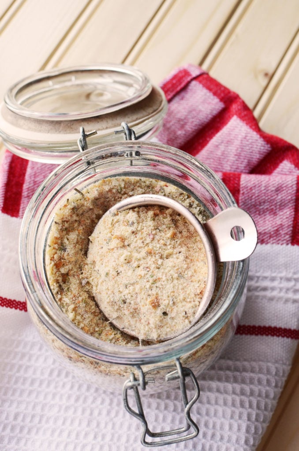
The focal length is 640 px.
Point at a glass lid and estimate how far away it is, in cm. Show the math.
Location: (77, 91)
Endpoints: (4, 101), (149, 83)
Size in pixels = √((149 − 4)² + (101 − 83)²) = 146 px
True size ≈ 8.7 cm
Depth = focal length × true size ÷ size in pixels = 640 × 8.7 ÷ 146 = 38.1 cm
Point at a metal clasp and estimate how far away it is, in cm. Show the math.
Location: (186, 402)
Endpoints: (156, 367), (170, 443)
Size in pixels = √((170 − 156)² + (443 − 367)²) = 77 px
True size ≈ 3.3 cm
Depth = focal length × true size ÷ size in pixels = 640 × 3.3 ÷ 77 = 27.4 cm
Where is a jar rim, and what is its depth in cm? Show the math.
Location: (62, 319)
Endpoints: (86, 152), (156, 361)
Size in pixels = √((156 − 86)² + (361 − 152)²) = 220 px
True size ≈ 9.6 cm
Depth = focal length × true size ÷ size in pixels = 640 × 9.6 ÷ 220 = 27.9 cm
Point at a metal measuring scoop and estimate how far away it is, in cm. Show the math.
Location: (210, 242)
Endpoints: (109, 319), (243, 210)
Size in pixels = √((243 − 109)² + (319 − 210)²) = 173 px
True size ≈ 7.8 cm
Depth = focal length × true size ÷ size in pixels = 640 × 7.8 ÷ 173 = 28.9 cm
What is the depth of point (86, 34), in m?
0.419
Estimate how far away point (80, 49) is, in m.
0.416
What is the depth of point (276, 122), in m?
0.396
